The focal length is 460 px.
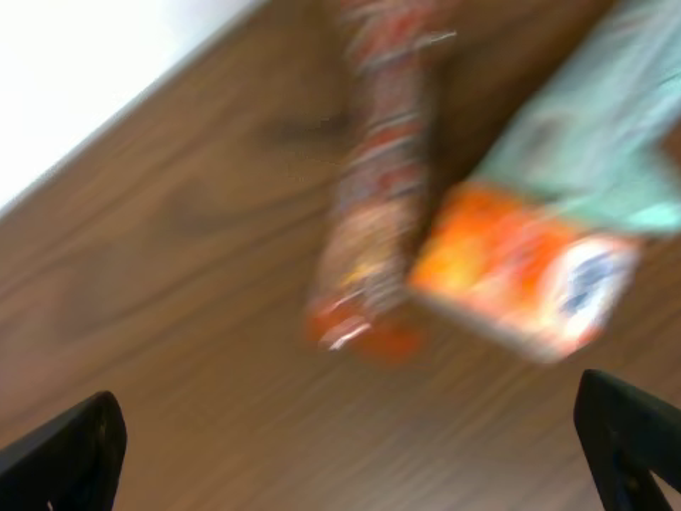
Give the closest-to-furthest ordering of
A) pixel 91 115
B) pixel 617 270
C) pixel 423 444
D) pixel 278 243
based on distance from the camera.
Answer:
pixel 617 270, pixel 423 444, pixel 278 243, pixel 91 115

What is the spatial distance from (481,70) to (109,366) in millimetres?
259

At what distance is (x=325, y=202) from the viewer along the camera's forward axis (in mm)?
240

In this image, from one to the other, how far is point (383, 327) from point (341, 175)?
0.080m

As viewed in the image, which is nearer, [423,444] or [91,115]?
[423,444]

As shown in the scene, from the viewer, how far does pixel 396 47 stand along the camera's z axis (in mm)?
197

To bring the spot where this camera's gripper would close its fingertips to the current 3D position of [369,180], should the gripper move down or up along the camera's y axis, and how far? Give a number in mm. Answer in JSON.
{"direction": "up", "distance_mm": 67}

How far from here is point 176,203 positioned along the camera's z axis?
0.262 meters

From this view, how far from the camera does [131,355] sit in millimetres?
262

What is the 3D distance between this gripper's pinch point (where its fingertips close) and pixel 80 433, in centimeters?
4.8

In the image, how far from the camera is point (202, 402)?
0.814ft

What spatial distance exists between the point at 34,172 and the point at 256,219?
0.152 meters

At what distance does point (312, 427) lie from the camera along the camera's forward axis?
9.12 inches

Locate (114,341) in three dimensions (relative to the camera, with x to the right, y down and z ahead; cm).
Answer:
(-13.1, 5.0, 26.5)

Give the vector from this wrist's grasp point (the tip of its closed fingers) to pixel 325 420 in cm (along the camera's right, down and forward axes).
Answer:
(-0.6, 4.8, 13.5)

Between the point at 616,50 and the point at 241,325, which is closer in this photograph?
the point at 616,50

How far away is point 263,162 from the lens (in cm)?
25.1

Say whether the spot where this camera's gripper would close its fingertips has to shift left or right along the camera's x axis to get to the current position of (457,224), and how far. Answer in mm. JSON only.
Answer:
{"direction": "right", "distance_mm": 50}

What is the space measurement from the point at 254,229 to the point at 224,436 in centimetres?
11.1

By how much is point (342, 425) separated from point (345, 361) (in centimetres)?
3.1

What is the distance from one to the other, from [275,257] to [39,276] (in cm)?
15.8

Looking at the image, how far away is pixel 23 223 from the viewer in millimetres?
289

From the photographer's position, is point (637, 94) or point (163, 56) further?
point (163, 56)

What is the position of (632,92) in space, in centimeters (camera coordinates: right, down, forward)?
(11.8, -6.6, 18.5)

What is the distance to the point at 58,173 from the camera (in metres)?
0.285

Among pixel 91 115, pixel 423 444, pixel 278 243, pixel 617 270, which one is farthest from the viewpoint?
pixel 91 115

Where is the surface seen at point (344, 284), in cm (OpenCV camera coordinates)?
(0.2, 1.3, 20.5)
